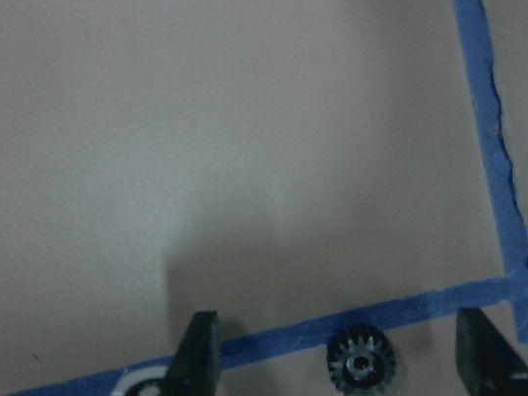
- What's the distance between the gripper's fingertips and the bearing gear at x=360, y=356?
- 1.4 cm.
